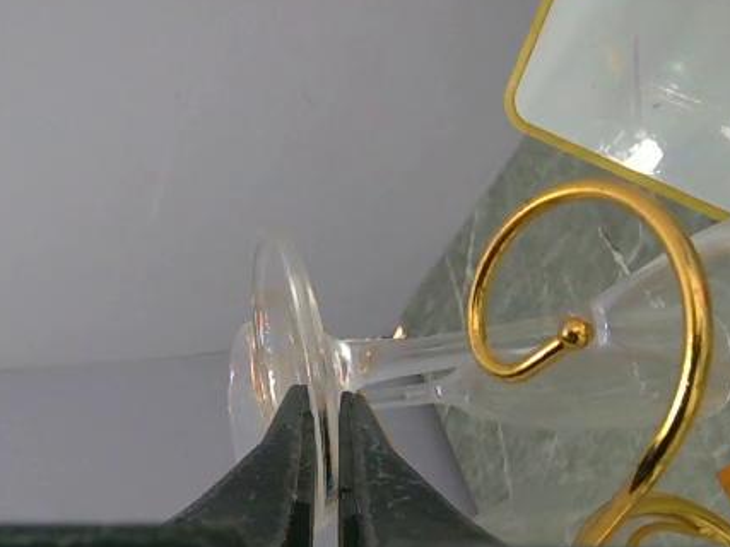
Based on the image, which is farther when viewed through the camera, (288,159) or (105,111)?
(288,159)

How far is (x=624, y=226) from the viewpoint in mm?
505

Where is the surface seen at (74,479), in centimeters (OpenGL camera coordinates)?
(-25.4, -18.0, -56.2)

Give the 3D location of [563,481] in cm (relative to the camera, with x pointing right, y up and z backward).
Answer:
(16.6, -17.4, -55.7)

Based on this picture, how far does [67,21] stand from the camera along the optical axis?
39.3 cm

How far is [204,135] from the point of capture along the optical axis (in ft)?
1.610

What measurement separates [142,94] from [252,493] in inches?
16.30

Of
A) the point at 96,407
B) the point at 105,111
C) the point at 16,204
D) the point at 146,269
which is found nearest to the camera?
the point at 105,111

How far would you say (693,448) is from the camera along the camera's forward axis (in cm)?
45.3

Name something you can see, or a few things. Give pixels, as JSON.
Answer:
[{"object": "clear wine glass", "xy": [291, 346]}]

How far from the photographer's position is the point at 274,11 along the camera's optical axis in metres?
0.435

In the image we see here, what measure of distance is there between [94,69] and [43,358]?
0.312 m

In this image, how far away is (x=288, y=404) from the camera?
12.4 cm

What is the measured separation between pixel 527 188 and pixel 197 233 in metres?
0.288

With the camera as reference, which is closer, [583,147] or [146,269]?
[583,147]

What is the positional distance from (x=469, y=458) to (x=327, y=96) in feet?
1.251

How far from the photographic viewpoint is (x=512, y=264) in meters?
0.614

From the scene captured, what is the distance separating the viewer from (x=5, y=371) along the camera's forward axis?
1.978 ft
